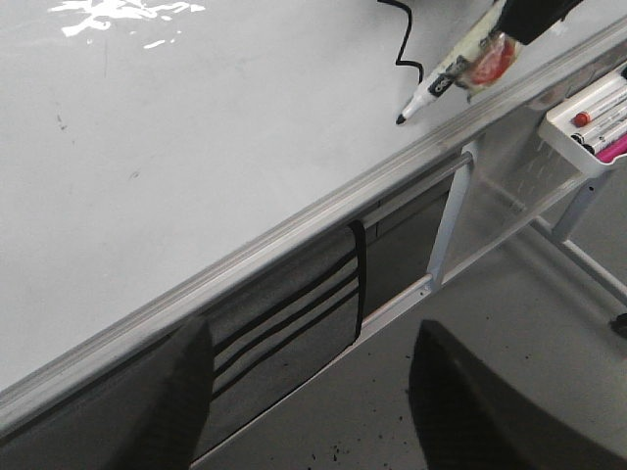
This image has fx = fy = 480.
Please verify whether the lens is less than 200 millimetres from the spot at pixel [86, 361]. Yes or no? no
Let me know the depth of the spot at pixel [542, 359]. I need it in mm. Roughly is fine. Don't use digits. one thousand seventy-one millimetres
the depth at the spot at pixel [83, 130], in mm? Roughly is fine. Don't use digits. two hundred thirty-four millimetres
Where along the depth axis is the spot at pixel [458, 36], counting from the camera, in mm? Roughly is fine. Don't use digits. three hundred twenty-one millimetres
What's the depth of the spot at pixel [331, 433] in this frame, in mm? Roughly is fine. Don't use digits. one thousand five millimetres
